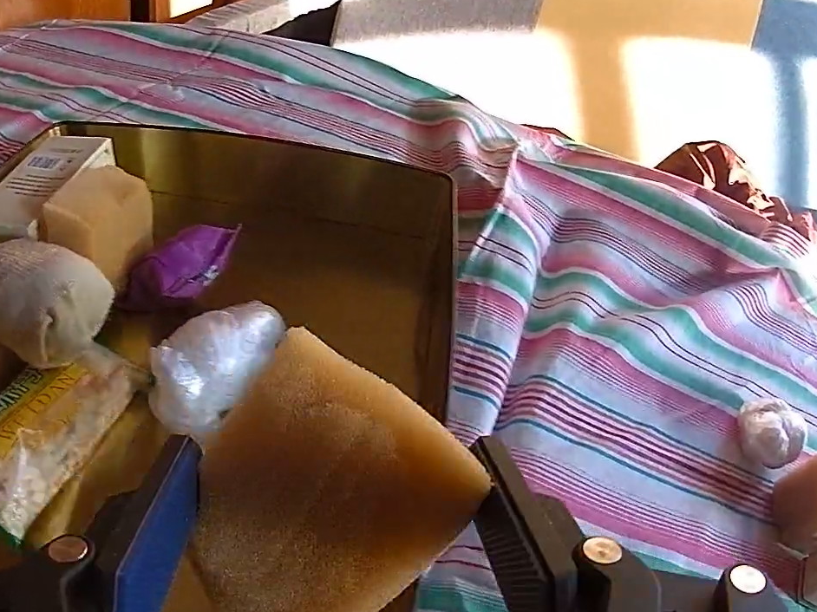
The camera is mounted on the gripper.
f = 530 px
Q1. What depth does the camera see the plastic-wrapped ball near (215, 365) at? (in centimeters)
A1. 21.8

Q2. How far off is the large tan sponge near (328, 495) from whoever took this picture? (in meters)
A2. 0.107

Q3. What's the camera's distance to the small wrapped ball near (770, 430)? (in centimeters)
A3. 21.9

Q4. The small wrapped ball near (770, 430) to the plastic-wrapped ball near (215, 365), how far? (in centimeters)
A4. 30.0

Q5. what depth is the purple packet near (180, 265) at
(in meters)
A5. 0.251

